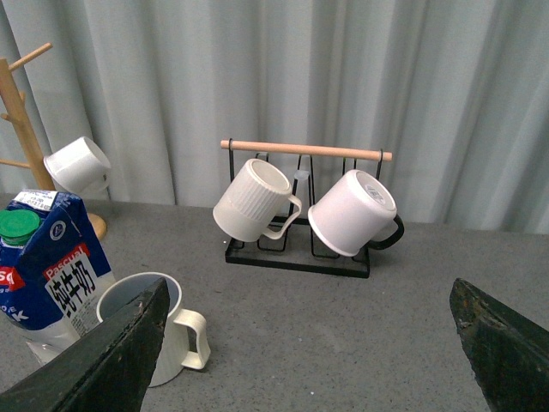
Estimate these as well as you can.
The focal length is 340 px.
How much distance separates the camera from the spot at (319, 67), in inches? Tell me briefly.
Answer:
The distance between the lens and the spot at (319, 67) is 22.0 in.
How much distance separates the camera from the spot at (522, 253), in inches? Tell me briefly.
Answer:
The distance between the lens and the spot at (522, 253) is 23.1 in.
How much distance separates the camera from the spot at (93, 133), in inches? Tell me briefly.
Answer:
The distance between the lens and the spot at (93, 133) is 25.9 in.
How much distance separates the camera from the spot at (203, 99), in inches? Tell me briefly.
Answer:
The distance between the lens and the spot at (203, 99) is 23.4 in.
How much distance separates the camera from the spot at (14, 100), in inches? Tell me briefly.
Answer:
The distance between the lens and the spot at (14, 100) is 18.2 in.
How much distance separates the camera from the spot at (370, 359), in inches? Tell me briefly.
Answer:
The distance between the lens and the spot at (370, 359) is 15.8 in.
